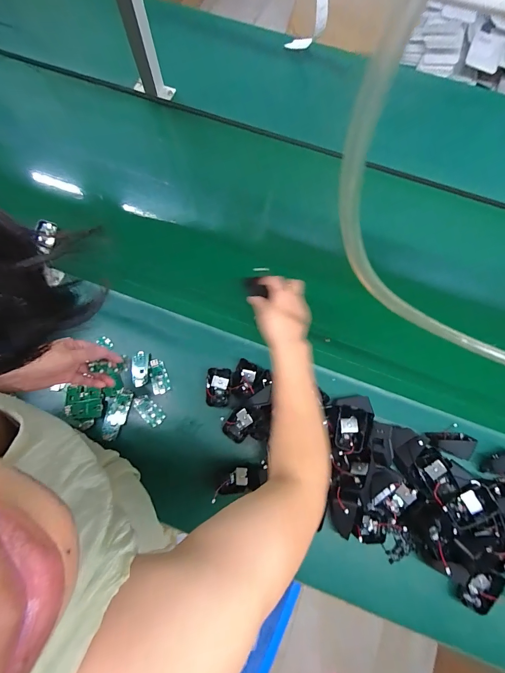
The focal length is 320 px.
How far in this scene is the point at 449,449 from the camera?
542mm

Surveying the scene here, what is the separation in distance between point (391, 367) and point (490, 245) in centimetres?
43.0

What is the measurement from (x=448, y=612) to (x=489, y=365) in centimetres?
43.7

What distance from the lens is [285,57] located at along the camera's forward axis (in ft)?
2.87

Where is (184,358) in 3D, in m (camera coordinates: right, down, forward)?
(-0.131, 0.043, 0.621)

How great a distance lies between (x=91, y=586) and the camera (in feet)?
0.58

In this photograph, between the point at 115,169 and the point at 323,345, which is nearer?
the point at 323,345

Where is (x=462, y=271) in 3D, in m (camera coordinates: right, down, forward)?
(0.525, -0.163, 0.803)

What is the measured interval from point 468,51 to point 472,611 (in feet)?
7.21

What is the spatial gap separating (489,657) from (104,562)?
0.65 meters

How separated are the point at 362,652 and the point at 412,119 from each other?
1.67m

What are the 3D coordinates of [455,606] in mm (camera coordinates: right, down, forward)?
(319, 426, 507)

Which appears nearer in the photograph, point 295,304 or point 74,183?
point 295,304

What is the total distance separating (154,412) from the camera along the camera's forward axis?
58.6 centimetres

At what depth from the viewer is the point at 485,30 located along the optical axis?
5.126 ft

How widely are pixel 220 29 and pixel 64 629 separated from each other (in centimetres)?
122.5

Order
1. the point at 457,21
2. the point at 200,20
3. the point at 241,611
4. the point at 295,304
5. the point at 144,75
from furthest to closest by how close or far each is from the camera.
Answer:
1. the point at 457,21
2. the point at 200,20
3. the point at 144,75
4. the point at 295,304
5. the point at 241,611

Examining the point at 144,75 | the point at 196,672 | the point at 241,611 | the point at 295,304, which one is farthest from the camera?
the point at 144,75

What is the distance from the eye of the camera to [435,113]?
72.9cm

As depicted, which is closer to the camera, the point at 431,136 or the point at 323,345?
the point at 323,345

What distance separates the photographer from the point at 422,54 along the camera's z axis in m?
1.59

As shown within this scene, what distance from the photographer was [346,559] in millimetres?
548

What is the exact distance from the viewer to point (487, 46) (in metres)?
1.55
